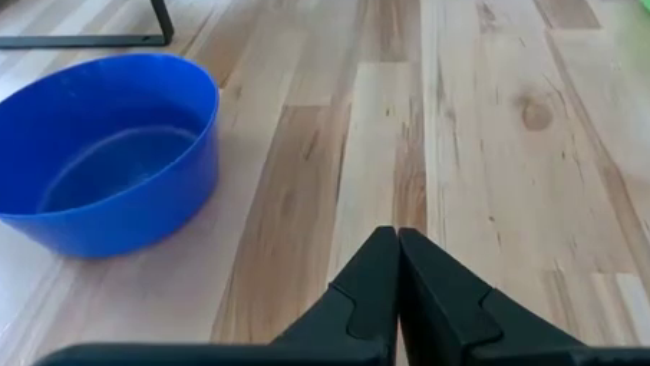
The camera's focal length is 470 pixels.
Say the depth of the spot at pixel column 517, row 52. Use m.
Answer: 0.303
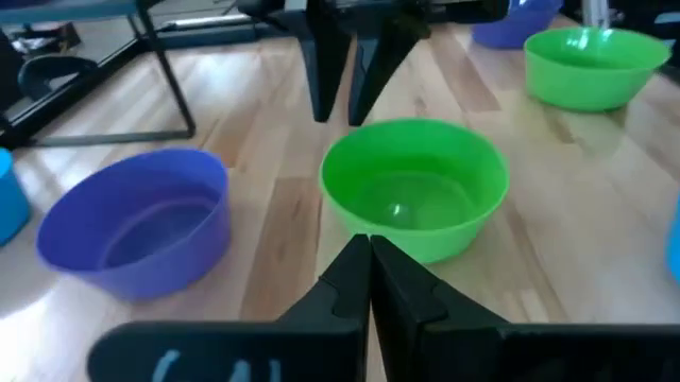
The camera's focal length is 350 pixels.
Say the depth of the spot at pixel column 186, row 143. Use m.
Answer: 0.352
